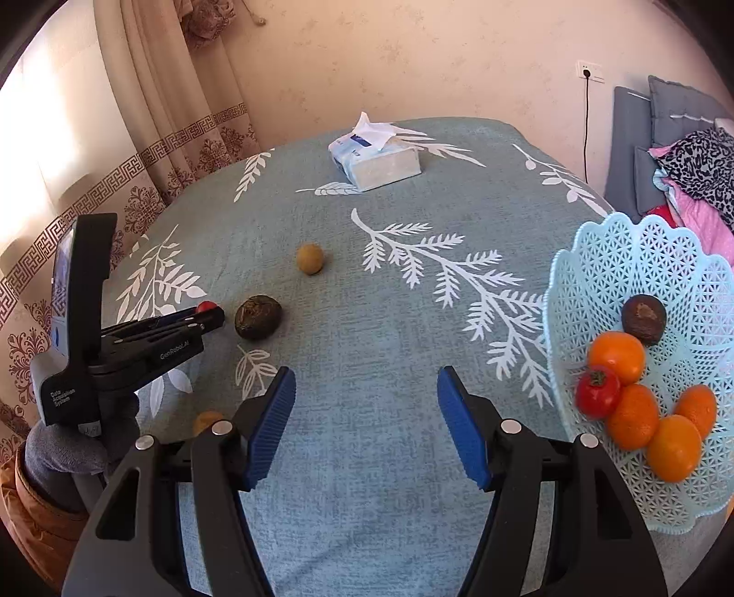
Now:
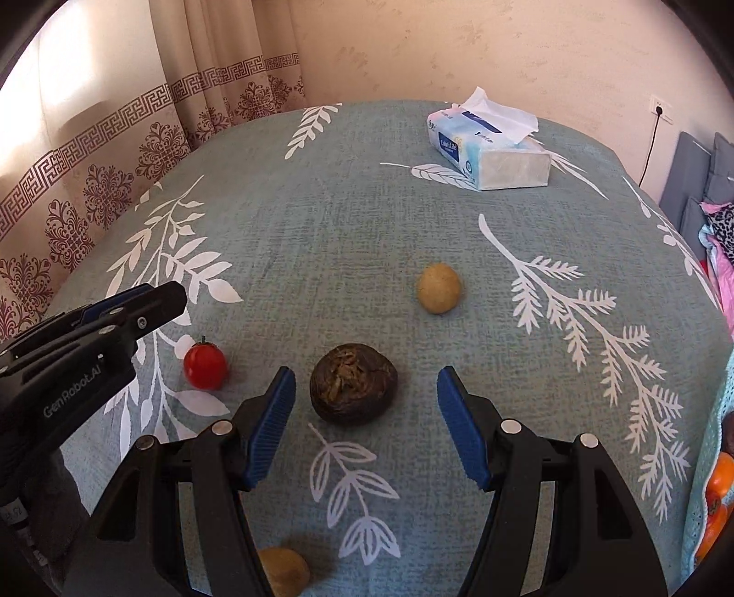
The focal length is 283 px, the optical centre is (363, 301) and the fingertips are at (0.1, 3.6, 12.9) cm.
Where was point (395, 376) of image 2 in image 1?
[278, 308]
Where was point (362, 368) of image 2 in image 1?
[257, 303]
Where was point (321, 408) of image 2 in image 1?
[238, 330]
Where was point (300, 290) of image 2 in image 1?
[238, 280]
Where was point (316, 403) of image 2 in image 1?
[235, 327]
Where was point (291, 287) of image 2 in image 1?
[233, 280]
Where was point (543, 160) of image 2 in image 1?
[408, 154]
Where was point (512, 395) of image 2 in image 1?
[353, 309]
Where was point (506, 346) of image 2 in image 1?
[353, 282]
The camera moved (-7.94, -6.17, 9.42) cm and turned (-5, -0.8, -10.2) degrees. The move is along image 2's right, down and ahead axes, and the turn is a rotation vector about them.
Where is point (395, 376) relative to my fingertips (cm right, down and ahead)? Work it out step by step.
Same point in image 1: (278, 308)
Lens distortion: small
Without the rotation = (278, 308) rotated by (5, 0.8, 10.2) degrees = (284, 269)
Disparity in x = 284 - 395 = -111 px
Pixels from centre = 284 - 363 = -79 px
Depth = (focal length * move right - pixels from centre * move ahead) / disparity = (283 * (-7.94) - (-79) * 9.42) / (-111) = (-2247.02 - (-744.18)) / (-111) = -1502.84 / (-111) = 13.5 cm
Right of the camera = (x - centre x) * depth / focal length = (395 - 363) * 13.5 / 283 = 1.5 cm
Down from the camera = (y - centre y) * depth / focal length = (376 - 301) * 13.5 / 283 = 3.6 cm
From the fingertips = (right, down, depth) - fingertips = (1.5, 3.6, 13.5) - (0.1, 3.6, 12.9) = (1.4, 0.0, 0.6) cm
Would the fingertips close on that exact spot? maybe
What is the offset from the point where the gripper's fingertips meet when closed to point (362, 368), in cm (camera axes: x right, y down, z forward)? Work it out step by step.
Same point in image 1: (257, 303)
Lens distortion: small
Without the rotation = (257, 303) rotated by (5, 0.8, 10.2) degrees = (264, 260)
Disparity in y = 260 - 368 = -108 px
Pixels from centre = 260 - 301 = -41 px
Depth = (focal length * move down - pixels from centre * move ahead) / disparity = (283 * (-6.17) - (-41) * 9.42) / (-108) = (-1746.11 - (-386.22)) / (-108) = -1359.89 / (-108) = 12.6 cm
Right of the camera = (x - centre x) * depth / focal length = (362 - 363) * 12.6 / 283 = 0.0 cm
Down from the camera = (y - centre y) * depth / focal length = (368 - 301) * 12.6 / 283 = 3.0 cm
From the fingertips = (right, down, depth) - fingertips = (0.0, 3.0, 12.6) - (0.1, 3.6, 12.9) = (-0.1, -0.6, -0.3) cm
Would the fingertips close on that exact spot? yes
